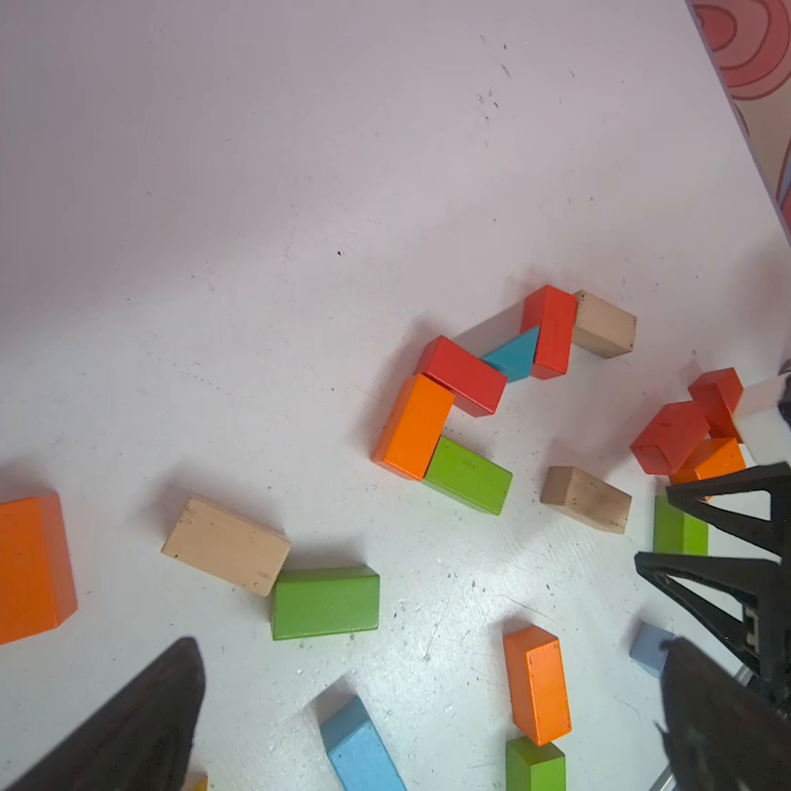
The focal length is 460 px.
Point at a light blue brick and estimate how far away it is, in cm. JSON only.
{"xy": [361, 759], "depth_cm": 26.0}
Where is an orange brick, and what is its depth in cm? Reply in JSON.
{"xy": [19, 562], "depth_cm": 21.3}
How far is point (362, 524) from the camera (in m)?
0.303
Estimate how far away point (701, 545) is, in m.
0.376
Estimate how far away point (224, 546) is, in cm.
24.5
